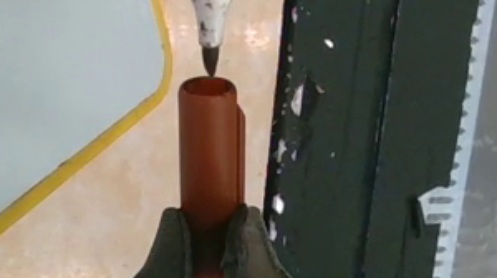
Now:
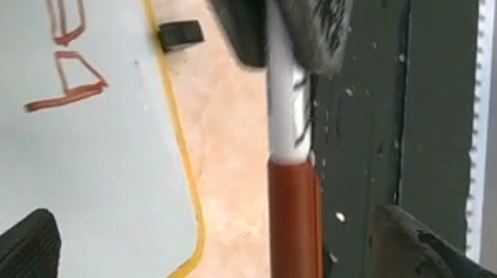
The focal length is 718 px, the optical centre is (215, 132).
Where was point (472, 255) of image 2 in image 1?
[474, 85]
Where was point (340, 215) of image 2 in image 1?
[328, 42]
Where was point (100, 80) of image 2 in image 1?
out of view
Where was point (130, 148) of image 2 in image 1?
out of view
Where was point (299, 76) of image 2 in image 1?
moved
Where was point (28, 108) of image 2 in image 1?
out of view
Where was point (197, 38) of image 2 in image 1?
out of view
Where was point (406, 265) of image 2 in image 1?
on the gripper
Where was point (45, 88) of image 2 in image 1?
out of view
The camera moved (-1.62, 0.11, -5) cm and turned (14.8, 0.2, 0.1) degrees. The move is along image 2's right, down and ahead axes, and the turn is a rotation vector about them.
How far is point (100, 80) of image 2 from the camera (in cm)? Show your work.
Match in image 1: out of view, so can't triangulate
Depth: about 33.1 cm
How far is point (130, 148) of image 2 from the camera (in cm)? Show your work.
Match in image 1: out of view, so can't triangulate
Depth: about 34.3 cm
